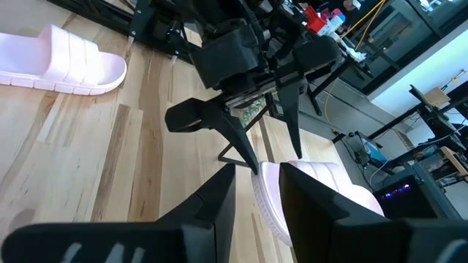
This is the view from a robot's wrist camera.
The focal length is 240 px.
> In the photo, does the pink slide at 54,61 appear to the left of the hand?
Yes.
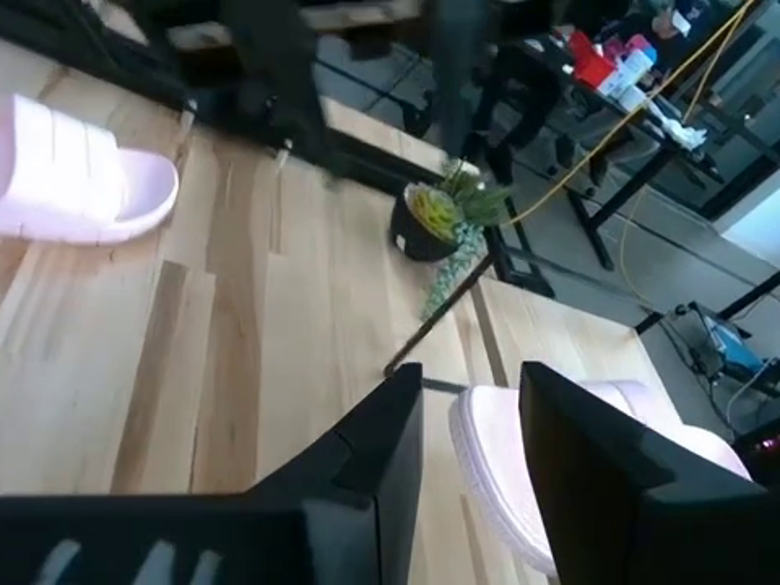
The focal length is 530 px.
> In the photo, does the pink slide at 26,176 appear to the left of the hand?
Yes.
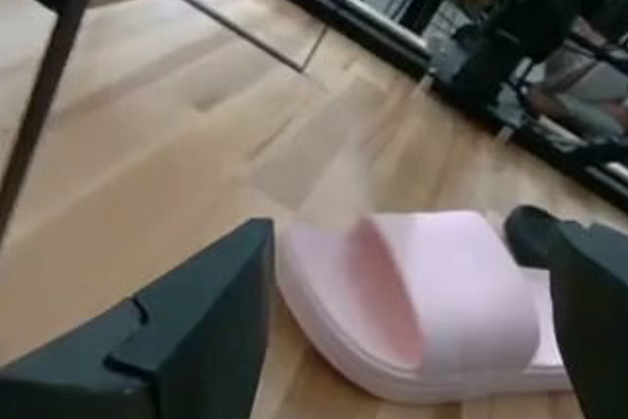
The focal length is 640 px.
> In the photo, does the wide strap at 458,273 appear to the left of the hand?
No.
